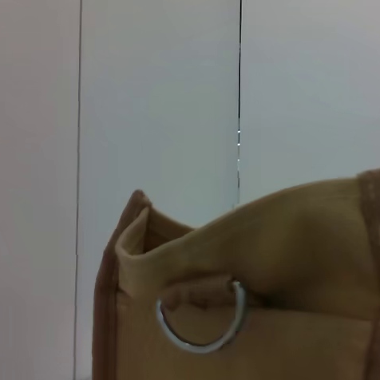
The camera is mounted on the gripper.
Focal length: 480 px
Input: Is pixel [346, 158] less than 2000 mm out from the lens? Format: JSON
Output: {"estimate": true}
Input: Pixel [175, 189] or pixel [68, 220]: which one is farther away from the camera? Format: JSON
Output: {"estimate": "pixel [175, 189]"}
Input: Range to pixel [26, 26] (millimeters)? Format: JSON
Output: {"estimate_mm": 578}
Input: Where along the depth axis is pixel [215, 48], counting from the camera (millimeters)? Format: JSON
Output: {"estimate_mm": 912}
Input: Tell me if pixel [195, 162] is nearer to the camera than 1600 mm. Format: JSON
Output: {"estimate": true}
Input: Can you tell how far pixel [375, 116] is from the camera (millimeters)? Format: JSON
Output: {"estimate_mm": 834}
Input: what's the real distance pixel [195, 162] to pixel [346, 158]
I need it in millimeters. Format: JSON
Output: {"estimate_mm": 263}
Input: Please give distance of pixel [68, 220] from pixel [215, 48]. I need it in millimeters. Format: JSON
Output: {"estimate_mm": 459}
